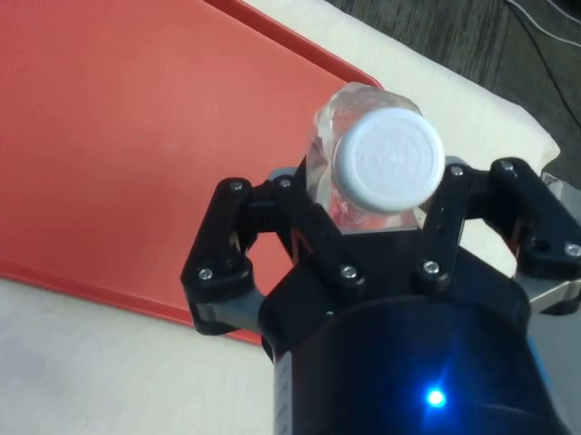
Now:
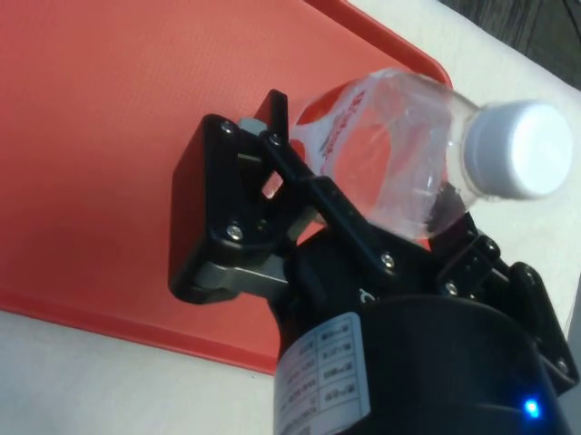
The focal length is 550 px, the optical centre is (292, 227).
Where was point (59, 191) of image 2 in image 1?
[62, 186]
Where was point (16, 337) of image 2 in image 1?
[28, 304]
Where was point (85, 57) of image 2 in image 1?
[82, 79]
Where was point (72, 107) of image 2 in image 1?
[72, 119]
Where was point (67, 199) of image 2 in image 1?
[69, 192]
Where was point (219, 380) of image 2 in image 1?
[198, 345]
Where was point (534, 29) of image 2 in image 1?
[500, 58]
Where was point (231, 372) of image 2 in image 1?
[209, 338]
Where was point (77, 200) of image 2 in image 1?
[77, 193]
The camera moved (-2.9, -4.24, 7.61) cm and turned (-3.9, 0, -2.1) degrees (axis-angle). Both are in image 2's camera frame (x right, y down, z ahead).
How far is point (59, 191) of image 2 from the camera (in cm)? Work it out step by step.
In image 1: (62, 186)
Lens distortion: small
Corrected for the turn = (62, 186) rotated by (3.9, 0, 2.1) degrees = (63, 140)
Parallax in y = 140 − 191 = -51 px
Pixels from centre = 140 − 227 = -87 px
Depth = (focal length × move down − pixels from centre × move ahead) / parallax = (550 × (-4.24) − (-87) × 7.61) / (-51) = (-2332 − (-662.07)) / (-51) = -1669.93 / (-51) = 32.7 cm
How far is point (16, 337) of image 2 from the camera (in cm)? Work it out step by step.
In image 1: (28, 304)
Lens distortion: small
Corrected for the turn = (28, 304) rotated by (3.9, 0, 2.1) degrees = (28, 257)
Parallax in y = 257 − 337 = -80 px
Pixels from centre = 257 − 227 = 30 px
Depth = (focal length × move down − pixels from centre × move ahead) / parallax = (550 × (-4.24) − 30 × 7.61) / (-80) = (-2332 − 228.3) / (-80) = -2560.3 / (-80) = 32.0 cm
